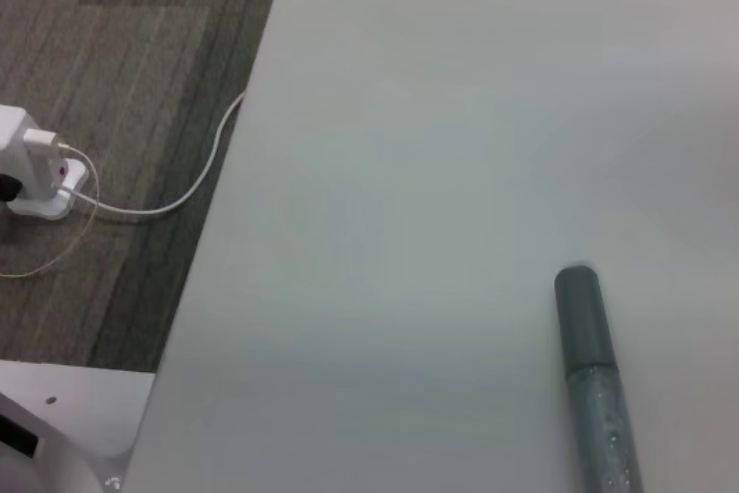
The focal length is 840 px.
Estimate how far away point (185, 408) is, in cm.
23.7
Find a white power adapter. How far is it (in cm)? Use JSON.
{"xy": [22, 157], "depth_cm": 111.7}
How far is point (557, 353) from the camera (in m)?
0.23
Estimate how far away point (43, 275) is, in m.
1.17
